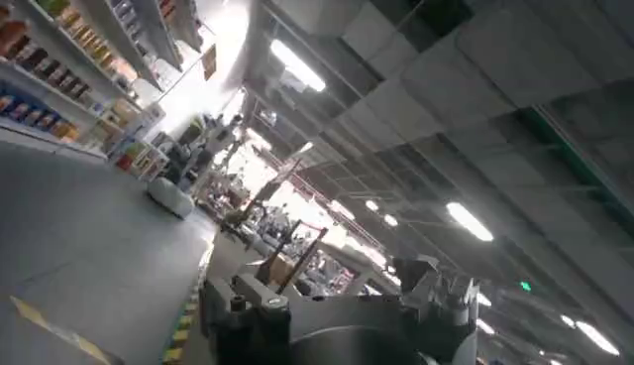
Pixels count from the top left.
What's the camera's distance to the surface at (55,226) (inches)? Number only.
59.5
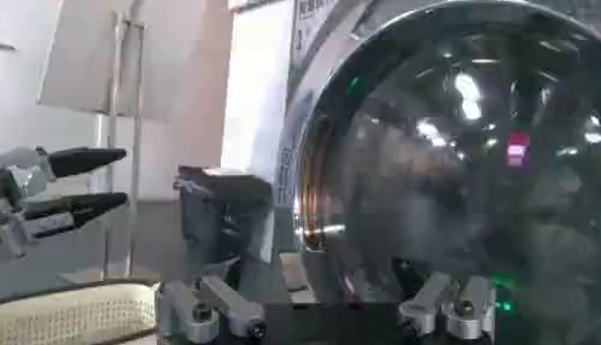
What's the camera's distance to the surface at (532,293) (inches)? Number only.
15.9
